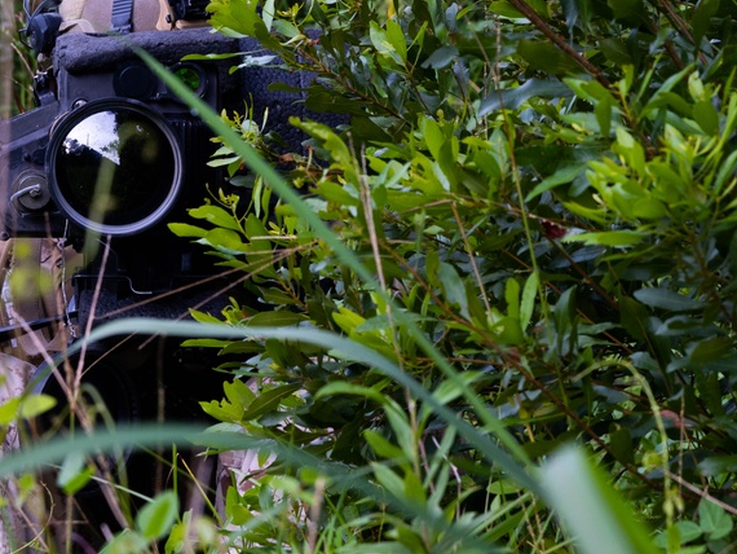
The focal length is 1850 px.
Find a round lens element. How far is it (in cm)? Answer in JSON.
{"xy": [114, 167], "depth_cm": 205.3}
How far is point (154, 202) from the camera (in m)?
2.086
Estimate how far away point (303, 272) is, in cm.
185.9
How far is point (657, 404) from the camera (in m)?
1.769
